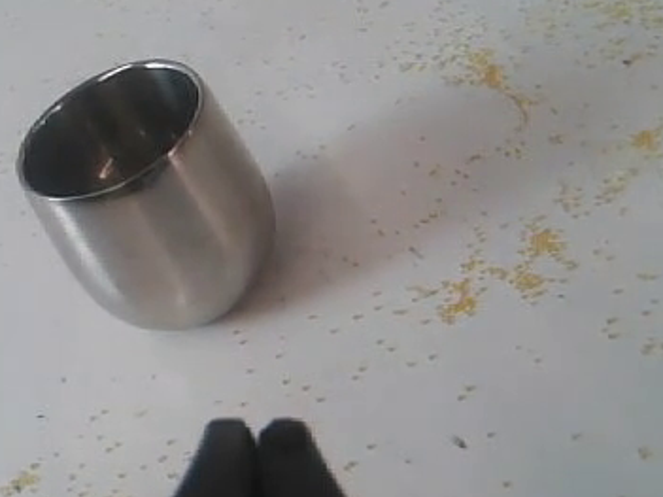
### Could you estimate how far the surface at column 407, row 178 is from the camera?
about 35 cm

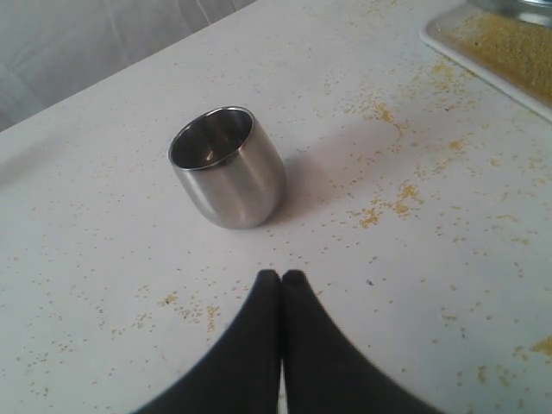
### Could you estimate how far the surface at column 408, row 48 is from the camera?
about 43 cm

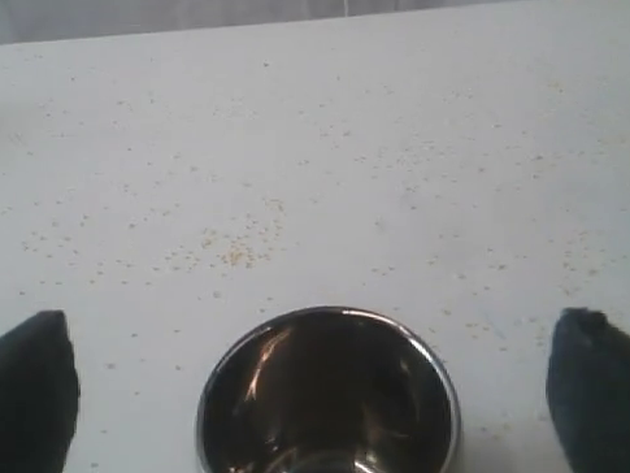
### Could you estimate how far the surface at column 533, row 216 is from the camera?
about 33 cm

